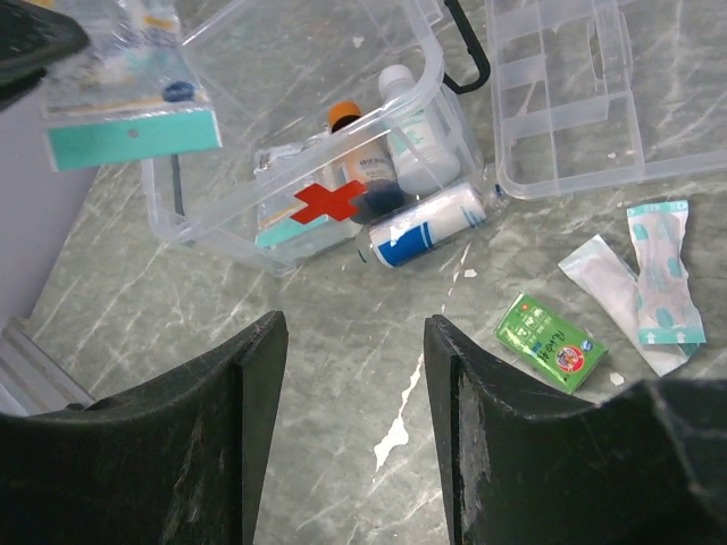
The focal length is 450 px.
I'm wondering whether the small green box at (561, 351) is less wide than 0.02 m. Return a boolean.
False
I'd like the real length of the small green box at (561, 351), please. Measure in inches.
Maybe 2.2 in.
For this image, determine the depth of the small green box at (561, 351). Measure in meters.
Close to 0.260 m.
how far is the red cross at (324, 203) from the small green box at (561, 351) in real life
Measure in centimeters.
roughly 18.0 cm
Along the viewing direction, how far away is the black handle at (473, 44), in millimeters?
281 mm from the camera.
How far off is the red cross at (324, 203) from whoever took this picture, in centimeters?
31.2 cm.
